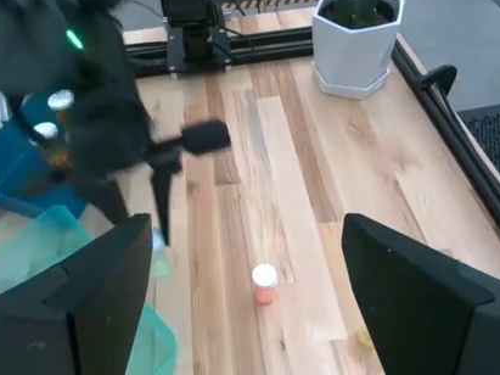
- measured depth of the cap near (265, 273): 44.0 centimetres.
- required lateral move for the cap near (265, 273): Right.
